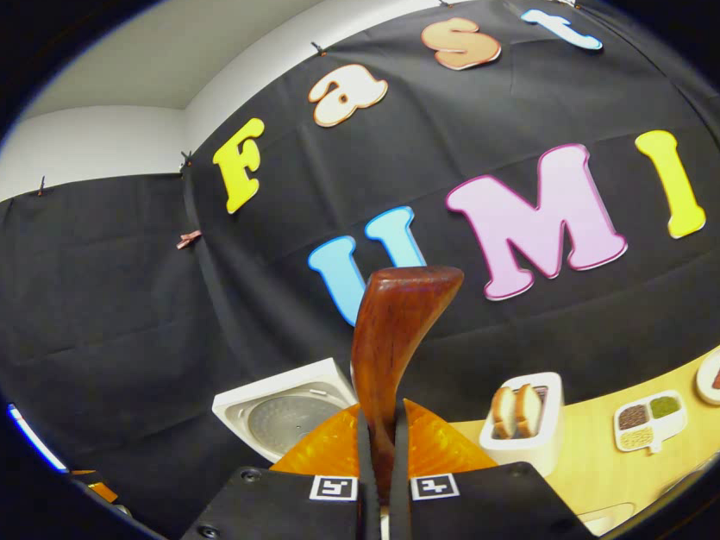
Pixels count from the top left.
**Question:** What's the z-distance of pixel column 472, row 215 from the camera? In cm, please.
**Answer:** Roughly 57.6 cm.

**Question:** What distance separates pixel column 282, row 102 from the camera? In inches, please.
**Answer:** Roughly 31.0 in from the viewpoint.

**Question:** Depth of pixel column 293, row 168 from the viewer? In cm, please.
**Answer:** That's 78.6 cm.

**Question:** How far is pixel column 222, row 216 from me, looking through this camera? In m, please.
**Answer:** Approximately 0.895 m.

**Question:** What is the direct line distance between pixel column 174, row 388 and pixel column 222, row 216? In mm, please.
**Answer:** They're about 803 mm apart.

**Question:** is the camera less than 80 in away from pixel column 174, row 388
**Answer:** Yep

